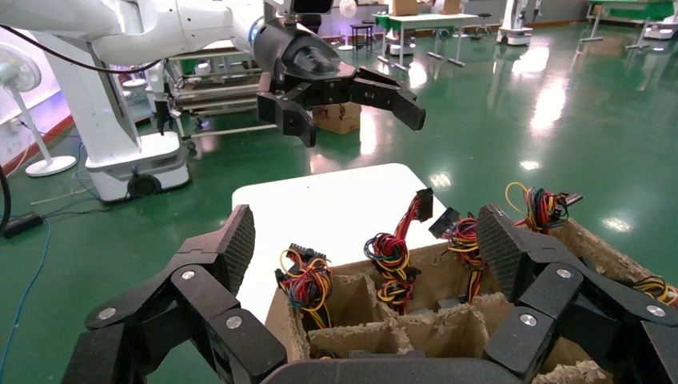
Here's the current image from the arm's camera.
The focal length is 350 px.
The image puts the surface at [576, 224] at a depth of 46.4 centimeters.
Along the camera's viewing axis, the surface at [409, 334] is 37.2 centimeters out.
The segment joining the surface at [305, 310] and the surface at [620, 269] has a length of 37.0 centimeters.
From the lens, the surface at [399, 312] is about 42.7 centimeters away.
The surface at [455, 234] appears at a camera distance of 41.4 centimeters.
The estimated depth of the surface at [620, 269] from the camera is 40.3 centimeters.
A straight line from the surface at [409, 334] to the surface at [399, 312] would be 5.5 centimeters long.
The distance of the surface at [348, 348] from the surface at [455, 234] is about 17.8 centimeters.
